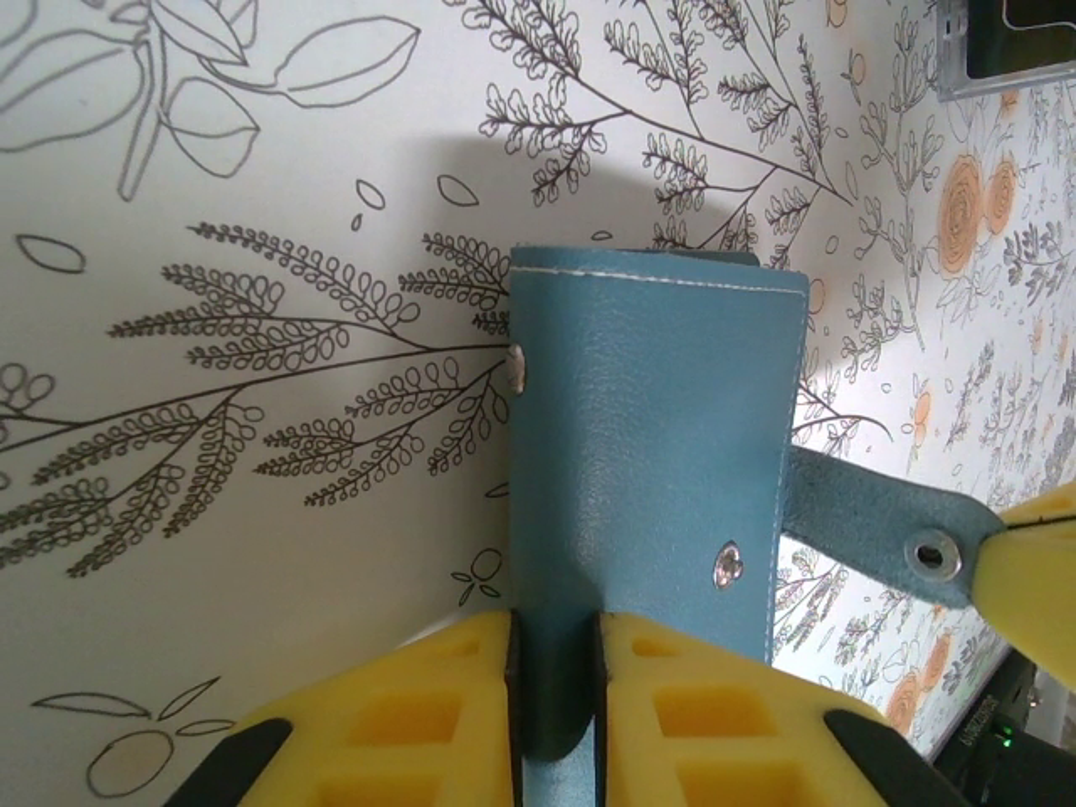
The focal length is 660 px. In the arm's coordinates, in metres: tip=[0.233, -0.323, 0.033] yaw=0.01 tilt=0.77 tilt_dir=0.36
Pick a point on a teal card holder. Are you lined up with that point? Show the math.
Teal card holder: pixel (656, 437)
Going straight down, the gripper lands at: (556, 644)
Offset right in the image ≈ 0.014 m
Offset up in the image ≈ 0.029 m
Image right, in the arm's axes = (cos(yaw), sin(yaw)) = (cos(0.01), sin(0.01)) = (1.000, 0.010)
Image up, in the arm's axes = (-sin(yaw), cos(yaw)) = (-0.010, 1.000)
Move = offset right · image right + offset up · image up = 0.014 · (1.000, 0.010) + 0.029 · (-0.010, 1.000) = (0.014, 0.029) m
New position = tip + move = (0.233, -0.323) + (0.014, 0.029) = (0.247, -0.294) m
Length of the move = √(0.014² + 0.029²) = 0.032 m
Lined up (within 0.02 m)? 0.032 ≥ 0.02, so no
